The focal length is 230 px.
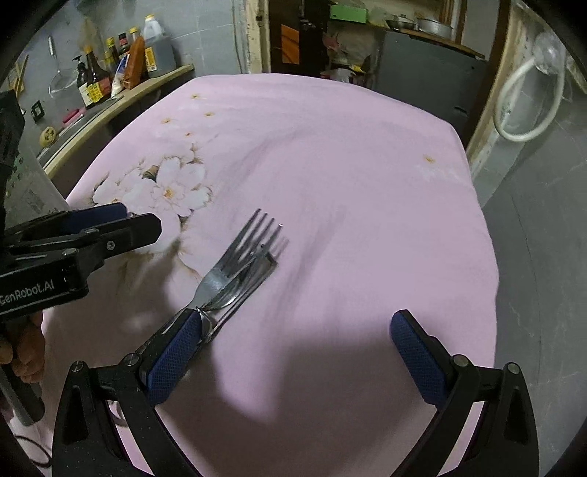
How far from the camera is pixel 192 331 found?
92 mm

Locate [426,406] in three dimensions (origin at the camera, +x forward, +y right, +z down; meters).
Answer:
(0.085, 0.072, 0.087)

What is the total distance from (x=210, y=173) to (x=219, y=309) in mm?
117

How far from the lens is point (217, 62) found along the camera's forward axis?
0.491 meters

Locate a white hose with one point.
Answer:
[528, 106]

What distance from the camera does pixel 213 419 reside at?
3.33 inches

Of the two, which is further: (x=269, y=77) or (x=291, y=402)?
(x=269, y=77)

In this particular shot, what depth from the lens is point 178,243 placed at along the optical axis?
139mm

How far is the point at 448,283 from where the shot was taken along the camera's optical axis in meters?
0.123

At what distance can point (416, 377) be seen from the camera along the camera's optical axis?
0.075 m

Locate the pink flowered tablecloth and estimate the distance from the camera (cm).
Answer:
(348, 183), 16.7 cm

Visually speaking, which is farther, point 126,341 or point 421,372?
point 126,341

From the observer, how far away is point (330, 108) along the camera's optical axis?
232mm

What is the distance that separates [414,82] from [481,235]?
2.807ft

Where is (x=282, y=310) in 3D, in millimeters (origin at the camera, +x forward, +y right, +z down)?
(117, -7, 34)

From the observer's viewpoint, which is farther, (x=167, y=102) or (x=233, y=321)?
(x=167, y=102)

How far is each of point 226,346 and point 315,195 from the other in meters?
0.115

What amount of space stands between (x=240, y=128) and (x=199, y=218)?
12.1 centimetres

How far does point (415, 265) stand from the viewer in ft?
0.426
